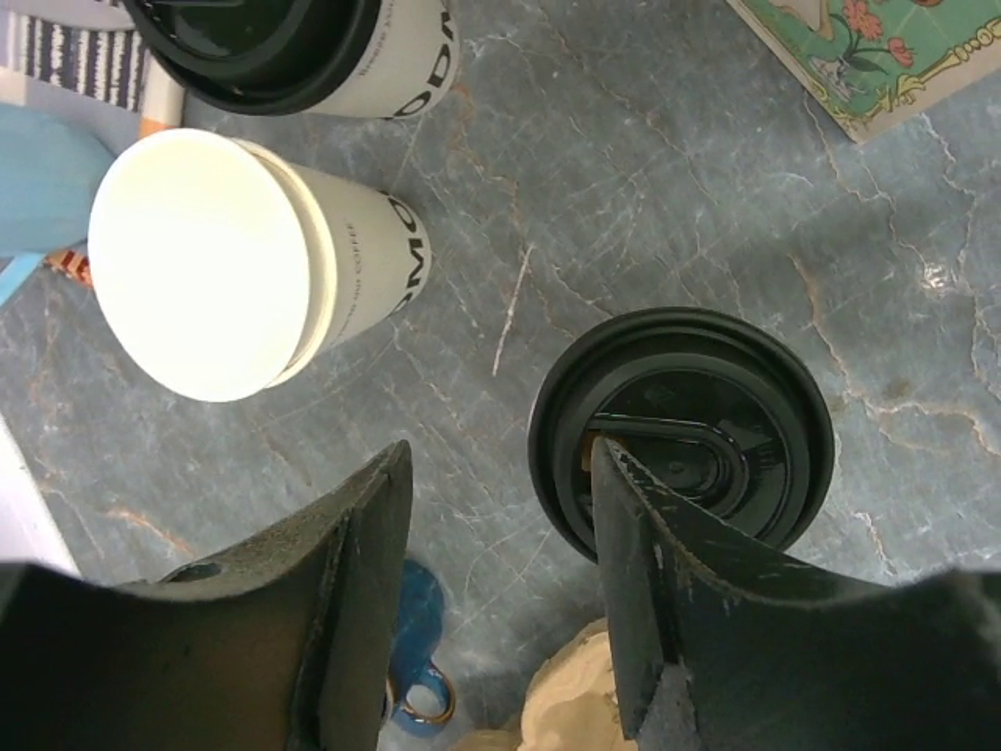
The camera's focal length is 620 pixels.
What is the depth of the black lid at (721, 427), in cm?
17.6
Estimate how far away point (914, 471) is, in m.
0.27
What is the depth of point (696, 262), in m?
0.28
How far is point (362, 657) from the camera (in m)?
0.10
